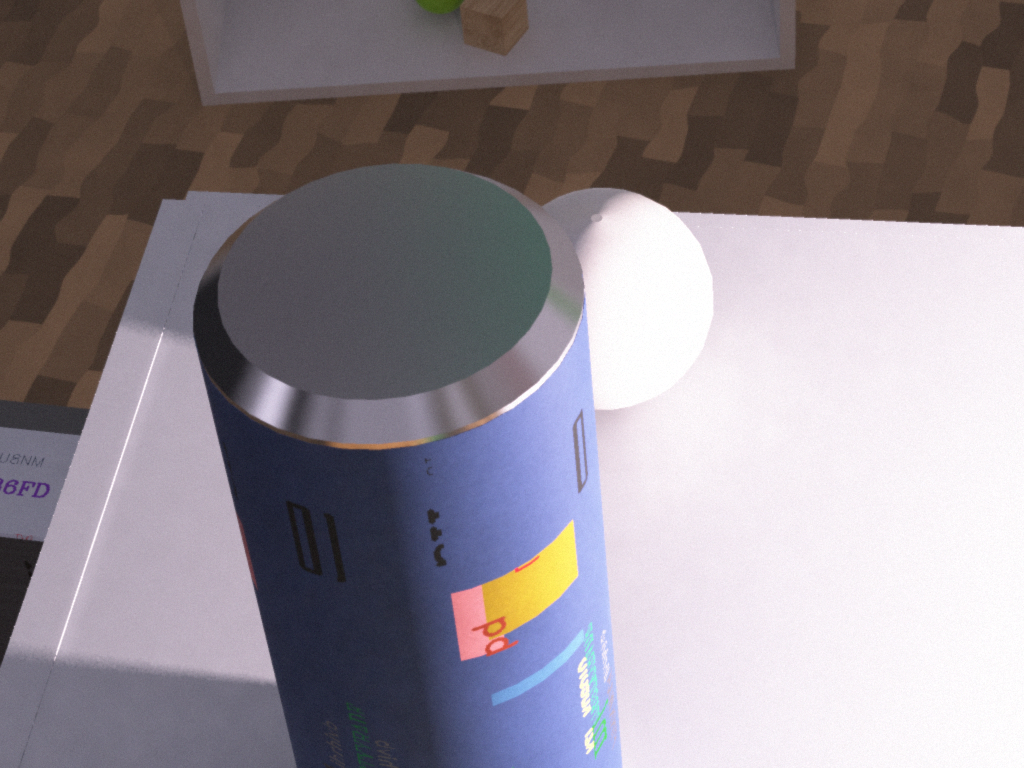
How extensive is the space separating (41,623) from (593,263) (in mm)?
123

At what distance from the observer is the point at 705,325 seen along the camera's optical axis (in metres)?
0.488

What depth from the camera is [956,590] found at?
46.7 cm

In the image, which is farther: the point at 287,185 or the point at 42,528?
the point at 287,185

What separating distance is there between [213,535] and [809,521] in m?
0.113

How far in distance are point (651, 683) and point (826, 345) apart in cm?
9.0

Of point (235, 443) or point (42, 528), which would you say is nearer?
point (235, 443)

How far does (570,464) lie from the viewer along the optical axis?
0.350 m

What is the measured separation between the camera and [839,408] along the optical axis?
500 mm

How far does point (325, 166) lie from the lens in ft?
8.569

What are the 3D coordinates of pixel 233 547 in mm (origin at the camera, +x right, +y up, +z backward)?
(-53, -31, -487)

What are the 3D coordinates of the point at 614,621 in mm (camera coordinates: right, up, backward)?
(19, -43, -468)

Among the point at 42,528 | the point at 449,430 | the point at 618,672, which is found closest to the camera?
the point at 449,430

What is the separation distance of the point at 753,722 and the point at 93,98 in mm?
2344

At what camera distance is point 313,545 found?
1.134 feet

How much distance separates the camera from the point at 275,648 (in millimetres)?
379

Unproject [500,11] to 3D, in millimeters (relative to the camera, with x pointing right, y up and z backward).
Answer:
(-12, 387, -2657)

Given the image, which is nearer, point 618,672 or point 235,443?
point 235,443

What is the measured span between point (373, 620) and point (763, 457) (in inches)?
6.12

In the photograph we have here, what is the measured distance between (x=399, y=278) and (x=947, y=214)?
2.202 m

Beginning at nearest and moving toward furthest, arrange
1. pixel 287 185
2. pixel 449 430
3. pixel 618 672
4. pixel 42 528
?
pixel 449 430 → pixel 618 672 → pixel 42 528 → pixel 287 185

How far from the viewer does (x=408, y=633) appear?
1.165ft

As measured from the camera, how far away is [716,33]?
8.808ft
